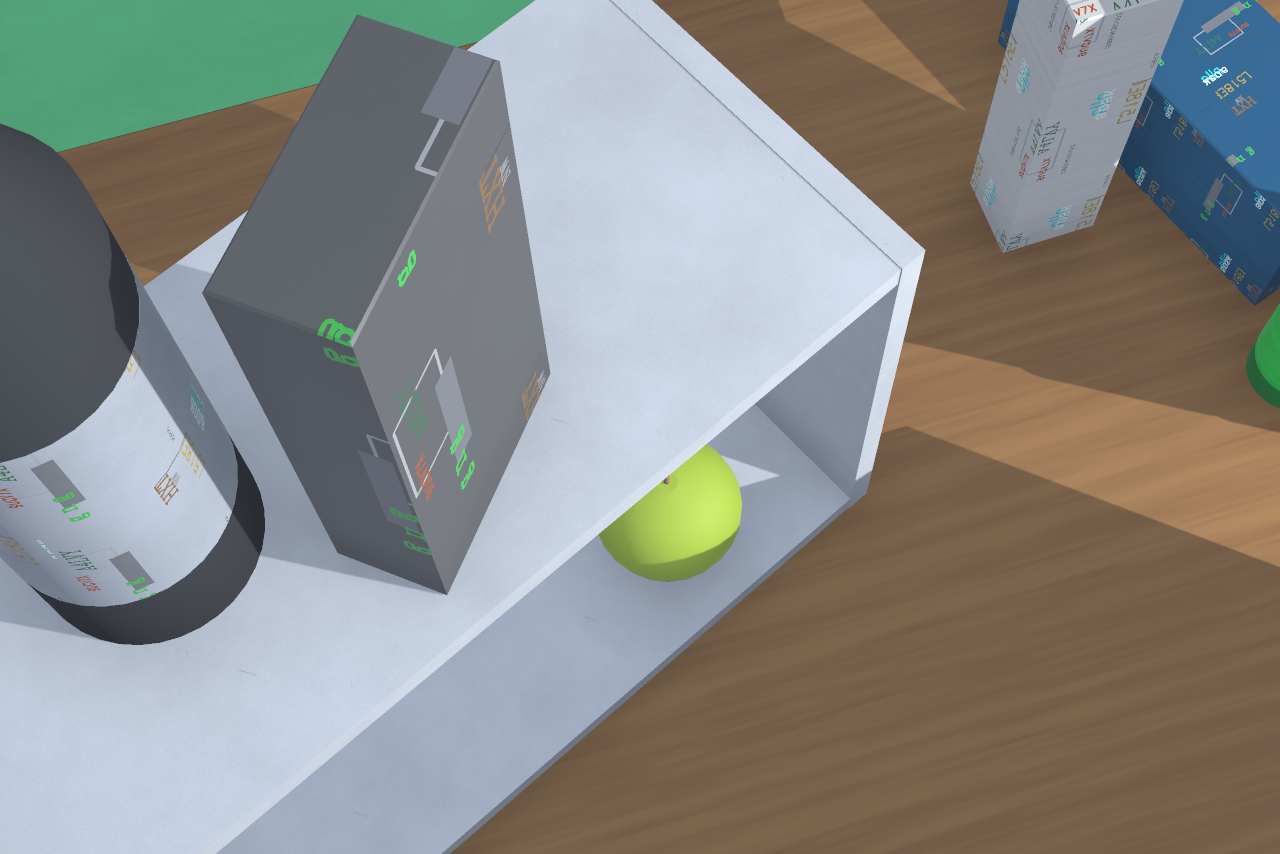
(1) Estimate the distance from the camera to the box at (392,300). I need it in cm.
Solution: 43.8
(2) Tell me whether the surface at (165,460) is closer to the camera than the surface at (522,775). Write 1 for yes and 0 for no.
Solution: 1
(3) Roughly how much farther back than the surface at (468,419) is the surface at (625,162) (cm)?
Solution: 11.2
(4) Guess how far the surface at (859,266) is from the lens. I need it in cm.
Solution: 63.3
